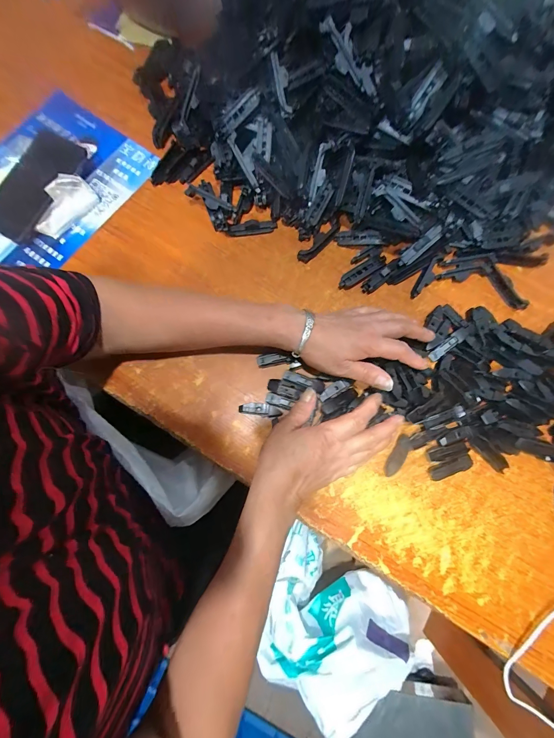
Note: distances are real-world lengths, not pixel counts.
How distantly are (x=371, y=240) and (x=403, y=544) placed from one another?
381 mm

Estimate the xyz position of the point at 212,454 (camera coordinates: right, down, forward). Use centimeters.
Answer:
(-7.8, 10.3, 36.7)

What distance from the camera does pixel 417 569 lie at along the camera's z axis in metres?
0.342

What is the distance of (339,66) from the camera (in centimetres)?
34.9

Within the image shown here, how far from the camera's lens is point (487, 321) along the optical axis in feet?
1.303

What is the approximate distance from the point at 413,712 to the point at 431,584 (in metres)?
0.686

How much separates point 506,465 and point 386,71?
0.478 meters

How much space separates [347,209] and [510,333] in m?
0.262

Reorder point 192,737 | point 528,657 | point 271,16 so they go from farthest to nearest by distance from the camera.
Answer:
point 271,16 > point 528,657 > point 192,737

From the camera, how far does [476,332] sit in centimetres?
39.7

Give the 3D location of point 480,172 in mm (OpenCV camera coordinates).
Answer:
(241, -234, 364)

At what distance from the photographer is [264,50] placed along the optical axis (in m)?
0.358

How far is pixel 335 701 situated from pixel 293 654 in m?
0.180

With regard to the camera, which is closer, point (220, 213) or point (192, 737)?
point (192, 737)

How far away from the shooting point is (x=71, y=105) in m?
0.488

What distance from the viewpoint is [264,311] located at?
1.087ft

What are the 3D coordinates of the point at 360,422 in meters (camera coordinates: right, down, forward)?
(0.087, 0.057, 0.323)

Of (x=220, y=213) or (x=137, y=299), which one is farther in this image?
(x=220, y=213)

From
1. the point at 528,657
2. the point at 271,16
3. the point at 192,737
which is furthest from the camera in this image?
the point at 271,16

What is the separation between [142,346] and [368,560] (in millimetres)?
346

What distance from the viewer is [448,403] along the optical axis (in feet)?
1.188

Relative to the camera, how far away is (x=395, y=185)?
38.5 centimetres
